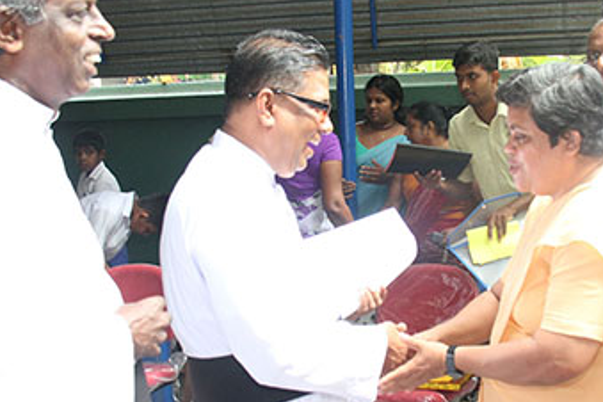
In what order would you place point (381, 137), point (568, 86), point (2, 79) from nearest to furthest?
point (2, 79)
point (568, 86)
point (381, 137)

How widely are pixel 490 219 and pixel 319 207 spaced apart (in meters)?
1.82

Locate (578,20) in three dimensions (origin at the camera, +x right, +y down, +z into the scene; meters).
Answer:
(1.93, -1.26, 6.32)

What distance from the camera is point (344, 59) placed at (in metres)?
5.07

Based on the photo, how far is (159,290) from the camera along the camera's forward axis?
5.01 meters

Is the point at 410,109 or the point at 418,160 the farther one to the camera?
the point at 410,109

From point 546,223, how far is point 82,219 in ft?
4.25

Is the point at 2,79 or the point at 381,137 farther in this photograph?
the point at 381,137

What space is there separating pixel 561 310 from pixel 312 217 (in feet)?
10.3

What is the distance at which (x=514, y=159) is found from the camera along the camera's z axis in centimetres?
256

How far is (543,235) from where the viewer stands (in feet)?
8.12

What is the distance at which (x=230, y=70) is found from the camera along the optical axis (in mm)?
2528

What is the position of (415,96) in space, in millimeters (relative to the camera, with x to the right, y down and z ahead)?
(984, -896, 7927)

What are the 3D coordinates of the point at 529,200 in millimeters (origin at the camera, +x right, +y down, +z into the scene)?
(918, -5, 3648)

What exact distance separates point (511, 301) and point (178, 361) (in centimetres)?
239

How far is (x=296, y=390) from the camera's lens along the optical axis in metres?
2.45

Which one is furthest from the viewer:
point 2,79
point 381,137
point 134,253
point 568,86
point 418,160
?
point 134,253

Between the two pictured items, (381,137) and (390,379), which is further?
(381,137)

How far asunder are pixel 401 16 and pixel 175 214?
185 inches

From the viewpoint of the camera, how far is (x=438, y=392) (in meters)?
4.43

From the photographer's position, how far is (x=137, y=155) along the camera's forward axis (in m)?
8.52

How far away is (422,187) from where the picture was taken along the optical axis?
5.34 m

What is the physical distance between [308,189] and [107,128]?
3.68 m
